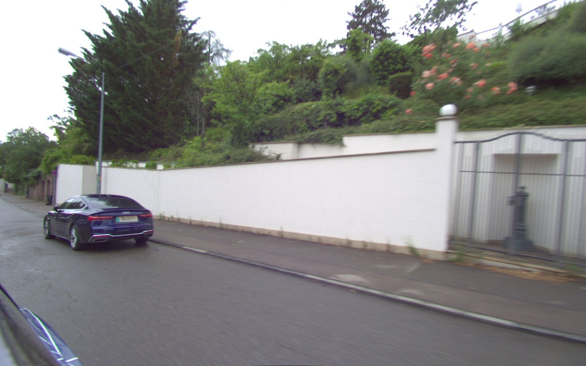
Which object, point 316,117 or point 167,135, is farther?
point 167,135

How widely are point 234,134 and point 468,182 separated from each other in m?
10.0

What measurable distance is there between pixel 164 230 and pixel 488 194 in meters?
9.69

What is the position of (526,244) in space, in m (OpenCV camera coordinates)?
(5.17, 1.33, 6.63)

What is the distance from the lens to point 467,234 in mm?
7455

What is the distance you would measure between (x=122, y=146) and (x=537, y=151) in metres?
22.4

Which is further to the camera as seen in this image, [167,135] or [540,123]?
[167,135]

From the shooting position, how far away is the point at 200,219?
11.9 metres

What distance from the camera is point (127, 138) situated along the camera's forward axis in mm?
19310

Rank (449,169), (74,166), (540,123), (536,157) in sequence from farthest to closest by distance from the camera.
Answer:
1. (74,166)
2. (536,157)
3. (540,123)
4. (449,169)

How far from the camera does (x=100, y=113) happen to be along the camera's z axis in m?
19.7

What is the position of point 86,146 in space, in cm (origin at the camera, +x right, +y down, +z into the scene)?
(-1723, -291, 2596)

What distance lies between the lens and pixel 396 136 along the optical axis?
870 centimetres

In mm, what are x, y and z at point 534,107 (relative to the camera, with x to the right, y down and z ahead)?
(5674, -1676, 7025)

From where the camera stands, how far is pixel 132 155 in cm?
2202

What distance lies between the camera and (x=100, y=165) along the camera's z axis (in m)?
18.7

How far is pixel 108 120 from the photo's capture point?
775 inches

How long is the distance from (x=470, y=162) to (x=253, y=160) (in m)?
6.29

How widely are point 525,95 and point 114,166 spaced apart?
2046cm

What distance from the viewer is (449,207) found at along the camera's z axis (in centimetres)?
624

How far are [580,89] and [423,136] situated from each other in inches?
160

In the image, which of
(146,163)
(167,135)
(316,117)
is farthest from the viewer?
(167,135)

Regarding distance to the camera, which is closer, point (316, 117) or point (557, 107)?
point (557, 107)
